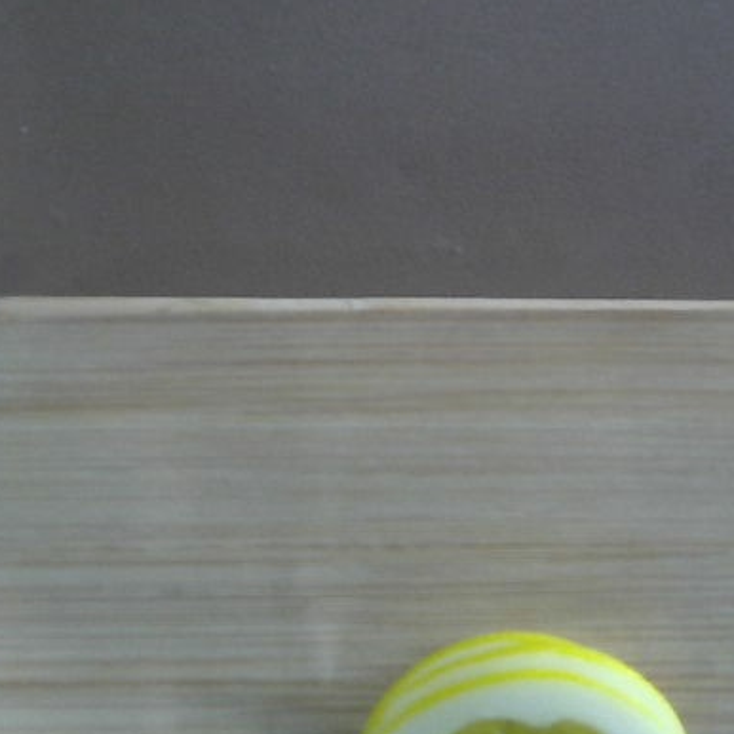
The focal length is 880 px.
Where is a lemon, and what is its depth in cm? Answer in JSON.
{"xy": [521, 708], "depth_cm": 12.8}
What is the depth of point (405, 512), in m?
0.153
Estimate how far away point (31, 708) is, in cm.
15.0
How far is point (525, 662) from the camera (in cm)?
13.5
